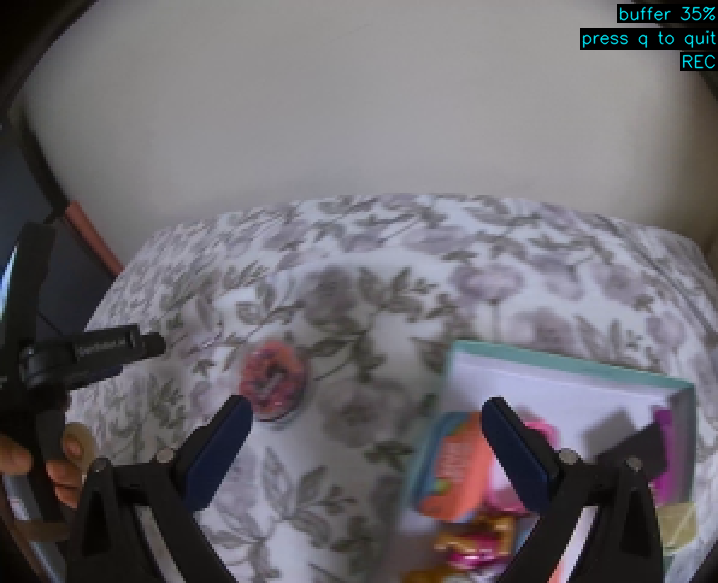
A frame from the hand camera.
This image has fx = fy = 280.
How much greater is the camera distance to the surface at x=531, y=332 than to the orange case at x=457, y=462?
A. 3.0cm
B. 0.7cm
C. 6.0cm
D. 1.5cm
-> C
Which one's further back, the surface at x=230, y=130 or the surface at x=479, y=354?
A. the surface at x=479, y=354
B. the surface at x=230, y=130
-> B
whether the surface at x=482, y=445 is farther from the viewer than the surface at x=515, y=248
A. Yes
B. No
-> B
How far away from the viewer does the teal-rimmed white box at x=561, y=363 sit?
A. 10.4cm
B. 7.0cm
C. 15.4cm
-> C
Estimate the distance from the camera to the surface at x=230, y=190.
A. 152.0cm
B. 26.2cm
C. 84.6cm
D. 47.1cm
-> D
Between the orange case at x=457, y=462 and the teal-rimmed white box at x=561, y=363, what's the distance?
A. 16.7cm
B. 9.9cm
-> B
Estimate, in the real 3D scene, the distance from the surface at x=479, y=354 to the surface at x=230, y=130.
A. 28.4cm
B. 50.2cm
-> B
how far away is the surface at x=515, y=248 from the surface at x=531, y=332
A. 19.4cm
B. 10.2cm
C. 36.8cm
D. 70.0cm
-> B
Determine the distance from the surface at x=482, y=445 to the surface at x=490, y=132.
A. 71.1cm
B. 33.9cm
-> B
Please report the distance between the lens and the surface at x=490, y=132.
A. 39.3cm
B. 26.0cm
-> B
